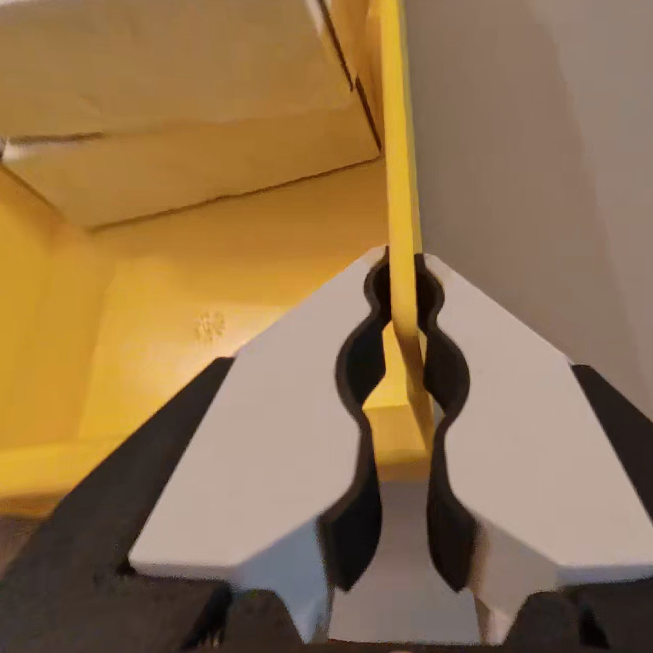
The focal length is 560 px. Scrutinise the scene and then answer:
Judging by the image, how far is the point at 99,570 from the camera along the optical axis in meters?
0.07

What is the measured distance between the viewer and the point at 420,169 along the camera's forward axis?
0.827 ft

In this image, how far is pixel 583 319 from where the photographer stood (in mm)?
198

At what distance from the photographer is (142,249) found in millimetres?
279

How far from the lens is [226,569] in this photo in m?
0.07

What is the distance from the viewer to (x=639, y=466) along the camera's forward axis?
7.1cm
